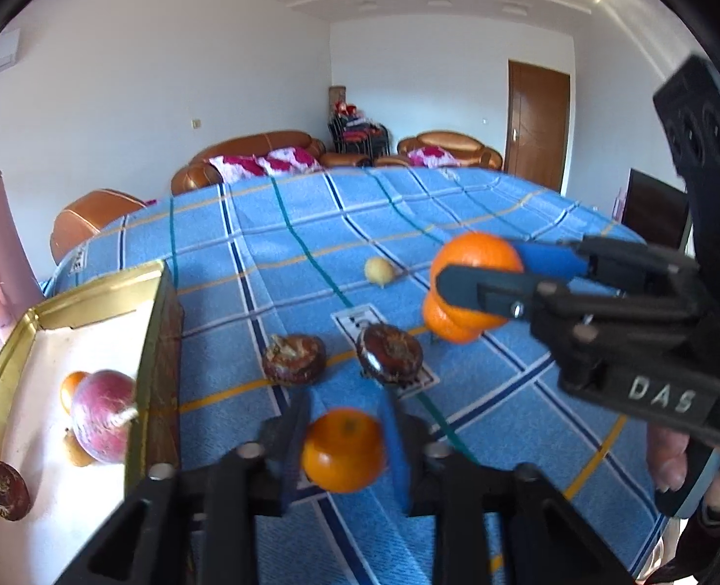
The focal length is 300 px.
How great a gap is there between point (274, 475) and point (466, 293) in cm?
9.3

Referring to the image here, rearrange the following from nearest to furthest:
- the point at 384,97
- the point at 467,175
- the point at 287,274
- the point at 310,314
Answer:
the point at 310,314
the point at 287,274
the point at 467,175
the point at 384,97

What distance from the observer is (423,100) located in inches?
136.44

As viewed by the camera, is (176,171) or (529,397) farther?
(176,171)

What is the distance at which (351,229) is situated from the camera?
38.1 centimetres

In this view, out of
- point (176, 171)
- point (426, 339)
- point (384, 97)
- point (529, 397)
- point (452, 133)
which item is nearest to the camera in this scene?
point (529, 397)

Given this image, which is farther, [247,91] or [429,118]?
[429,118]

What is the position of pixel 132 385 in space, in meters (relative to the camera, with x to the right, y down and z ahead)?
(-0.117, 0.046, 0.116)

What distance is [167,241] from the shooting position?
1.066 feet

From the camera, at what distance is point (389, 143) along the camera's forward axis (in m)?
3.986

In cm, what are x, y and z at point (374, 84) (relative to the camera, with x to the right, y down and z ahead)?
(24.4, -303.6, 357.5)

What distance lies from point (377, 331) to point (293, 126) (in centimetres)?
390.0

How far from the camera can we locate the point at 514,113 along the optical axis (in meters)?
3.113

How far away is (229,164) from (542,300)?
100.46 inches

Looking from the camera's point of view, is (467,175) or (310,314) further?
(467,175)

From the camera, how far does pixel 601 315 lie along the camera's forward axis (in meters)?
0.067

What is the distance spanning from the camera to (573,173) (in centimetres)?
312.7

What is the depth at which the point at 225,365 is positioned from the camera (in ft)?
0.623

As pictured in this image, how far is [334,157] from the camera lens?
334.9cm

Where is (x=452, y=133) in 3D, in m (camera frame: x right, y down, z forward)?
(1.208, -2.067, 3.347)

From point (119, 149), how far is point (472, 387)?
2.703 metres

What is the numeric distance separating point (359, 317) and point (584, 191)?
4.370 metres

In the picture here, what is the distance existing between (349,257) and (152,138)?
2.628m
